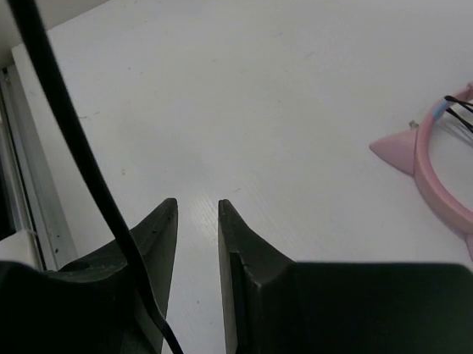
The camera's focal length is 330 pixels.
I'm aiming for the pink headphones at <403, 150>: left or right from here?
right
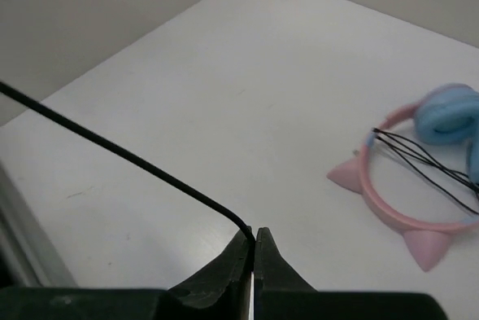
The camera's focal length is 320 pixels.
I'm aiming for the cat ear at <428, 246>: left or right from here?
right
